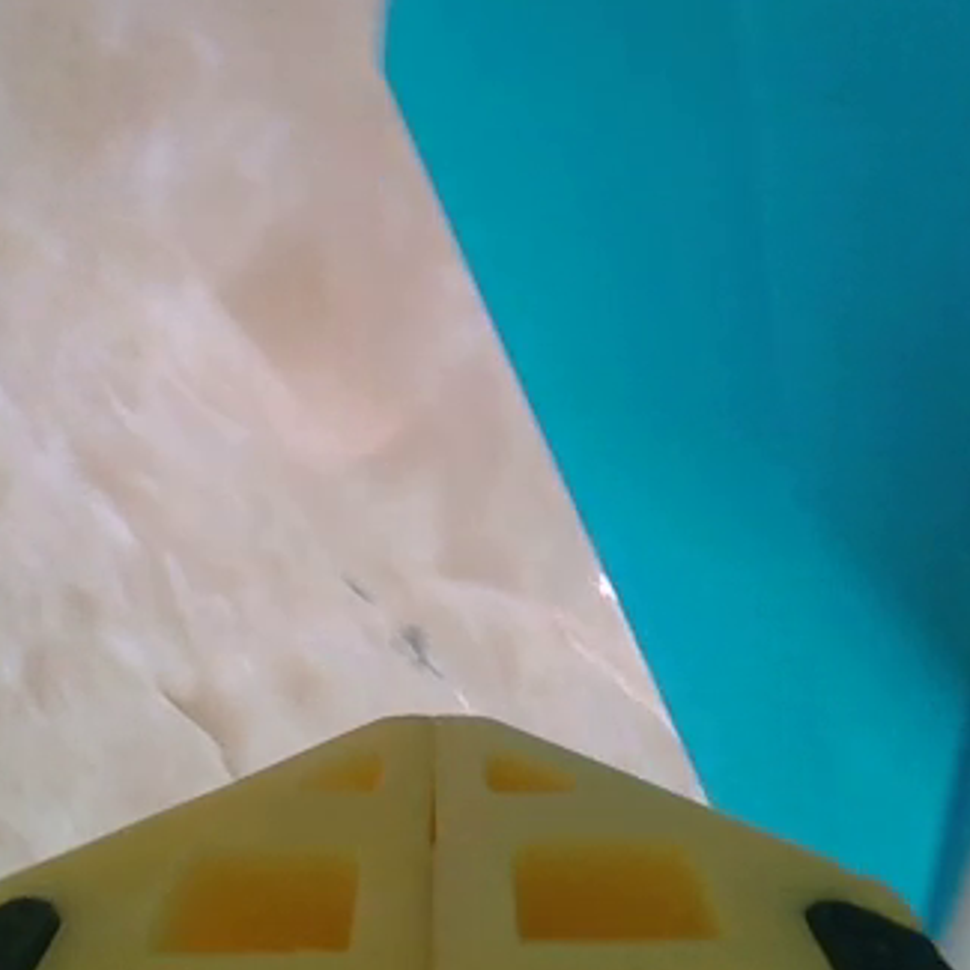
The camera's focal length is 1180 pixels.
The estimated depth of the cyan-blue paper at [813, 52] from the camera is 4.7 inches.
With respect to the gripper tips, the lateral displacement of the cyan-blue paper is 1.5 inches to the right.
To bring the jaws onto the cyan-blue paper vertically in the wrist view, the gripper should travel 1.8 inches up.
